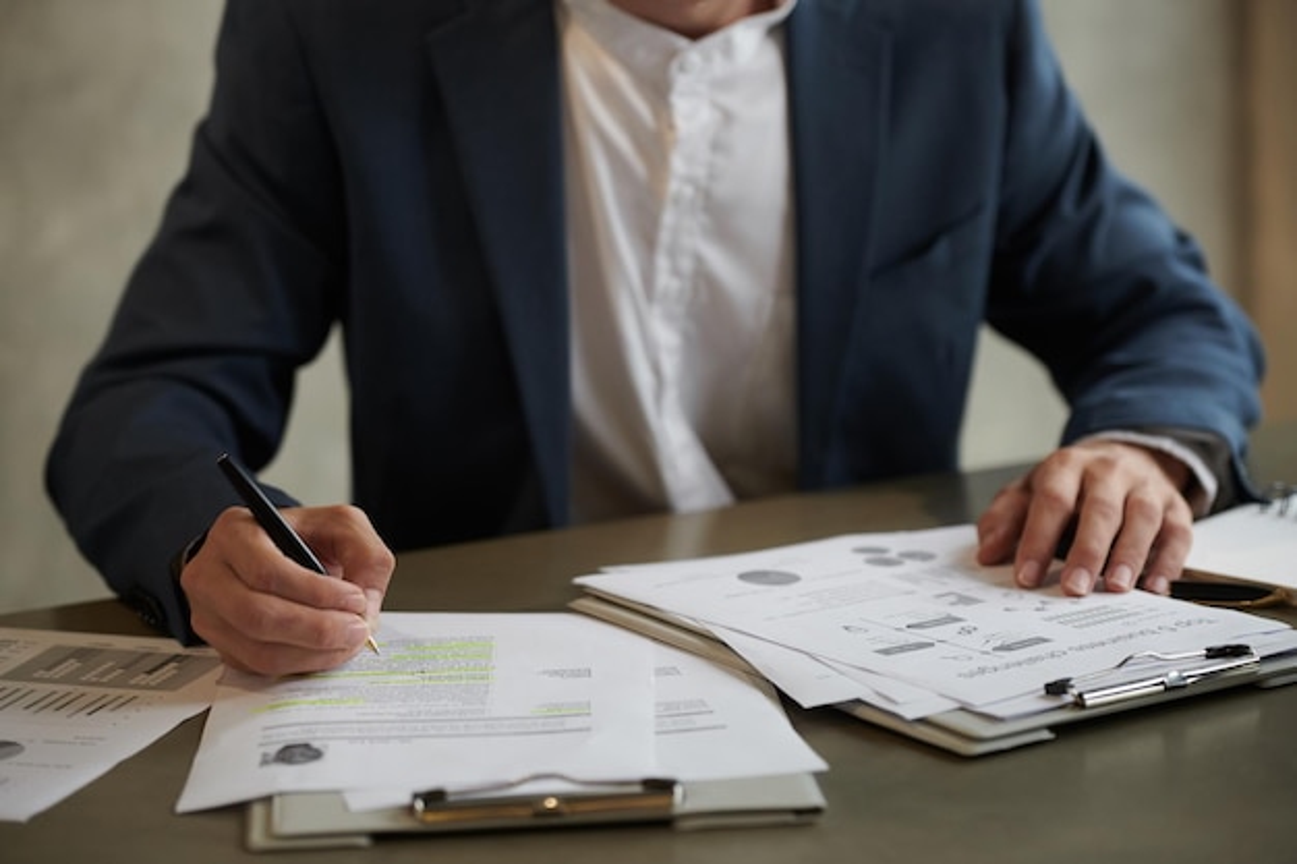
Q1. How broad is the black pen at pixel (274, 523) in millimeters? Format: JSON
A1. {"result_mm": 10}

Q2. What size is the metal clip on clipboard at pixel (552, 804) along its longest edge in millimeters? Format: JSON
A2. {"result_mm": 105}

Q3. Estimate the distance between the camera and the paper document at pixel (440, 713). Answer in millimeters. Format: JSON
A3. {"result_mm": 1076}

